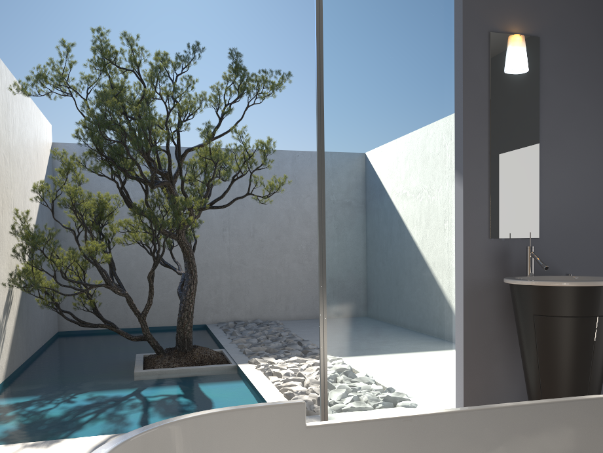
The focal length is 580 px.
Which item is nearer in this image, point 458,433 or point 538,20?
point 458,433

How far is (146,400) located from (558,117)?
3711 mm

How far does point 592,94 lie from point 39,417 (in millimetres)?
4477

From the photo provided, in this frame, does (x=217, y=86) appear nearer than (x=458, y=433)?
No

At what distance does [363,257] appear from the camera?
3518 millimetres

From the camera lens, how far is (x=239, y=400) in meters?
4.58

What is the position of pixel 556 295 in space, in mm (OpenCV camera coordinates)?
(1351, 363, 3018)

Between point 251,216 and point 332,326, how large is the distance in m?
5.97

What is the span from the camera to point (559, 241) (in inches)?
148

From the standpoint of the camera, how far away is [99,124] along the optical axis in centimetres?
477

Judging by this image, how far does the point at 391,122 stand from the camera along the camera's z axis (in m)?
3.60

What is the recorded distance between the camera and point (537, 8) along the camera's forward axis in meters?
3.76

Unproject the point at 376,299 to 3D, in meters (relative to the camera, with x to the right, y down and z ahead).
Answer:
(0.46, 0.45, 3.53)

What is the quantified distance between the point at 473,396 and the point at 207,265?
241 inches

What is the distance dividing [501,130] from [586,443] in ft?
7.28

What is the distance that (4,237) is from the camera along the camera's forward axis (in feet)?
18.1

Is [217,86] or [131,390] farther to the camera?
[217,86]

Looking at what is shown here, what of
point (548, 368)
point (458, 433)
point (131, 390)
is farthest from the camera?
point (131, 390)

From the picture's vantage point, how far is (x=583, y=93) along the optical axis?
3.83 meters

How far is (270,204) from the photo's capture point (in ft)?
30.8

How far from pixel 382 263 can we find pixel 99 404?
2611 millimetres

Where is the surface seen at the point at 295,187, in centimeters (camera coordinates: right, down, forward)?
(-9, -62, 950)

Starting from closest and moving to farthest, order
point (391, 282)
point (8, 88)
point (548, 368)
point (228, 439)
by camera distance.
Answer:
point (228, 439)
point (548, 368)
point (391, 282)
point (8, 88)
